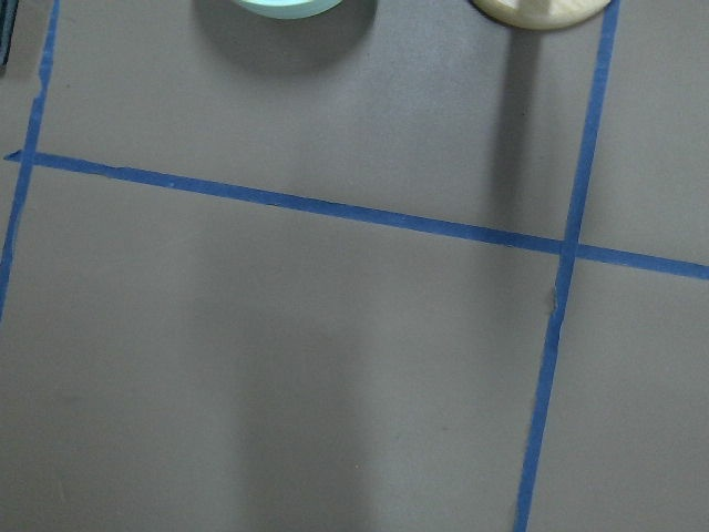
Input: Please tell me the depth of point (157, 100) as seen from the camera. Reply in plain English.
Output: The camera is 37.6 cm from point (157, 100).
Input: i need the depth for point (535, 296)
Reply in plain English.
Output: The camera is 35.7 cm from point (535, 296).
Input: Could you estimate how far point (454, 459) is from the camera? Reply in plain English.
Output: 35.9 cm.
